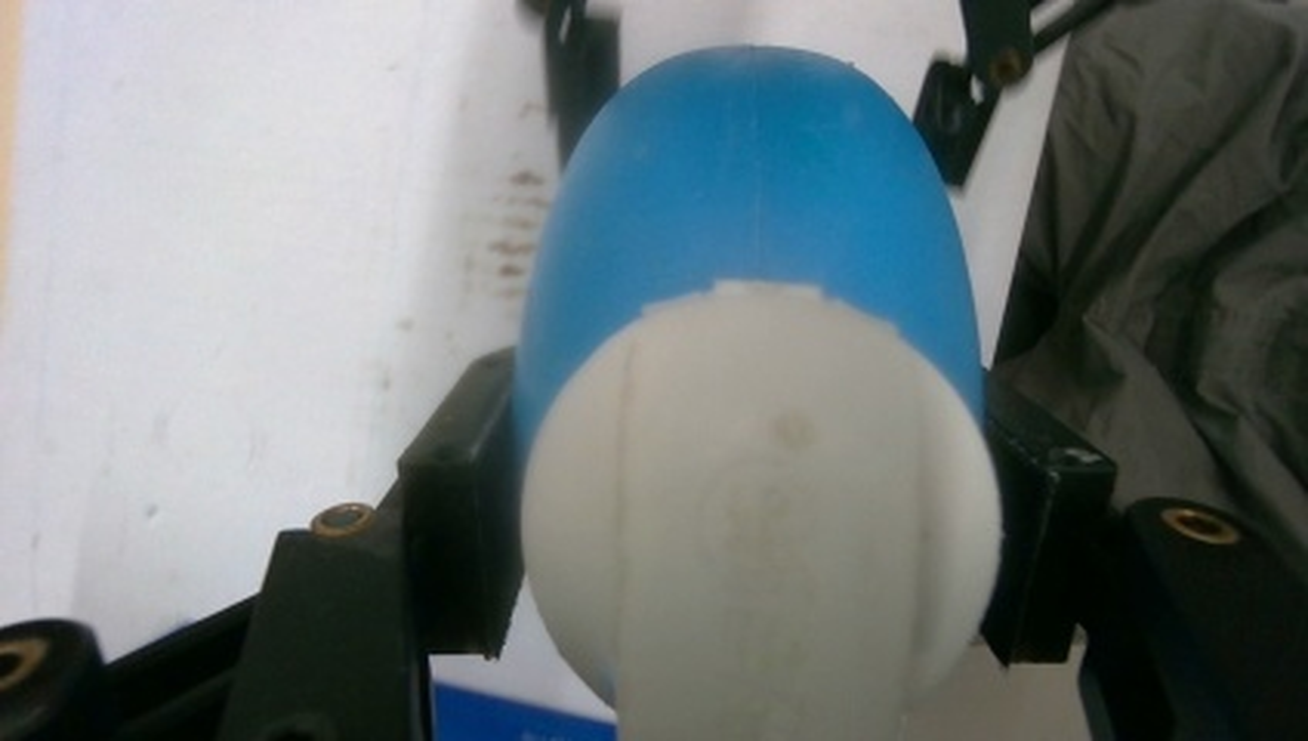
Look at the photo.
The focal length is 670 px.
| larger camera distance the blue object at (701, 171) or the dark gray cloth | The dark gray cloth. |
